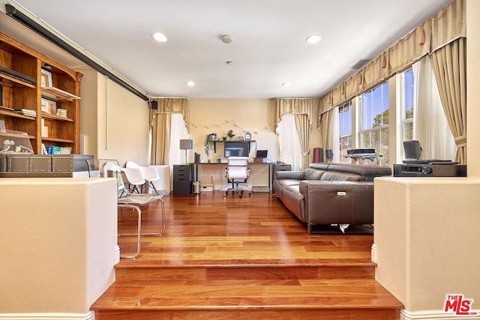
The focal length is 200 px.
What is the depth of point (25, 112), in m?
2.40
